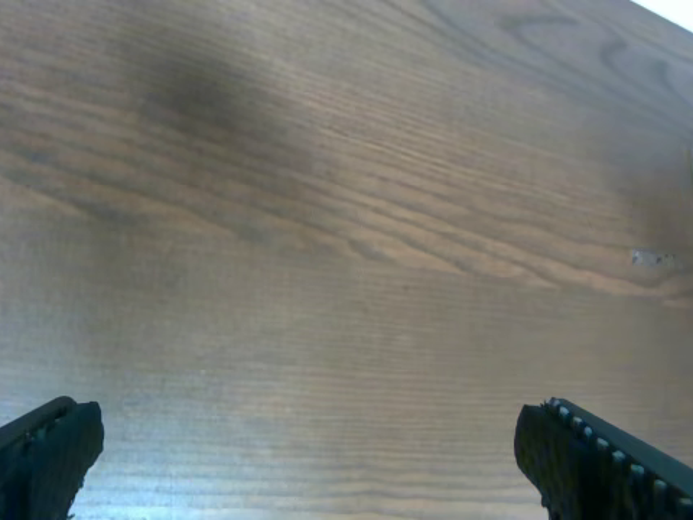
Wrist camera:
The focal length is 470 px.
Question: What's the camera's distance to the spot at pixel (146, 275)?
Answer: 0.266 m

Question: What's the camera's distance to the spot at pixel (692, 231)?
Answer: 0.532 m

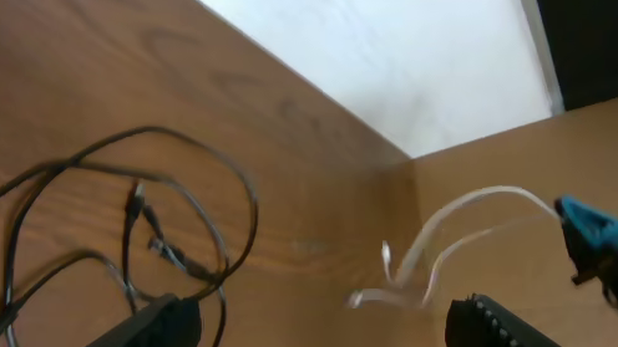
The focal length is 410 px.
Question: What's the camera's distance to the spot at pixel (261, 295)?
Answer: 0.513 m

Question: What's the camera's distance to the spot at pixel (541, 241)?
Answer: 0.859 m

